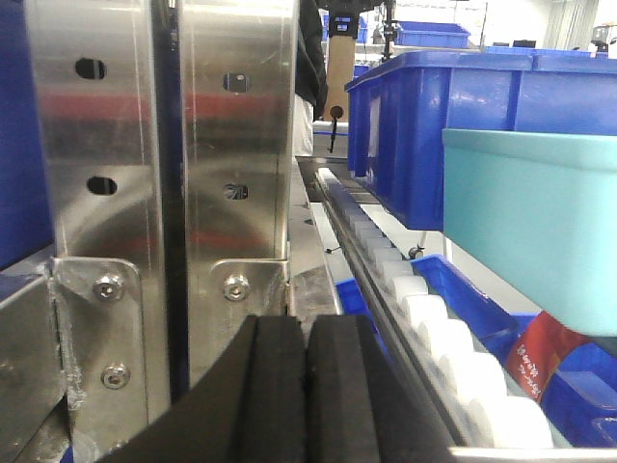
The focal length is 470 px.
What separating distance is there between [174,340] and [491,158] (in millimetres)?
267

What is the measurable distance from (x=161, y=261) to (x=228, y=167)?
0.182 ft

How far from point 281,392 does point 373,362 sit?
0.066 feet

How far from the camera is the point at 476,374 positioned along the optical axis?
0.257 meters

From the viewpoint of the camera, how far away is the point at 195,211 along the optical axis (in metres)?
0.228

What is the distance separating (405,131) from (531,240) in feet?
0.697

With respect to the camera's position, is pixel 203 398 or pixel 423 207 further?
pixel 423 207

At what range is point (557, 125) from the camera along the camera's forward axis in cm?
45.2

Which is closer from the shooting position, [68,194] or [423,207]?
[68,194]

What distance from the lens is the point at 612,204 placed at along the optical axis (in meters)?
0.238

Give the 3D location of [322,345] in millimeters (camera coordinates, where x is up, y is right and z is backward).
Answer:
(-28, 5, -98)

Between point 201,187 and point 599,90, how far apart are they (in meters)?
0.402

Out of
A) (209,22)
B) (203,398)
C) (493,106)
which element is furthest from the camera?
(493,106)

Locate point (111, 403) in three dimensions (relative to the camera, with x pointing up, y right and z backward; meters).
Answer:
(-0.102, -0.098, -0.255)

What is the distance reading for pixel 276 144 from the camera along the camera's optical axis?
0.720ft

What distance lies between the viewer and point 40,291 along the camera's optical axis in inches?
8.84

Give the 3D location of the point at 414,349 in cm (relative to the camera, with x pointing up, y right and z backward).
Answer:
(-8.5, 7.1, -29.2)

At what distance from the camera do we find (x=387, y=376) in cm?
9.1

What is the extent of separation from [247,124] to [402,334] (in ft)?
0.585

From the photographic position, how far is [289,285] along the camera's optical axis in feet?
0.751

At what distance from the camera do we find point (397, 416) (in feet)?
0.258

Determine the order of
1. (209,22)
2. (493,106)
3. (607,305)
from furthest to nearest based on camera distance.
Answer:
1. (493,106)
2. (607,305)
3. (209,22)
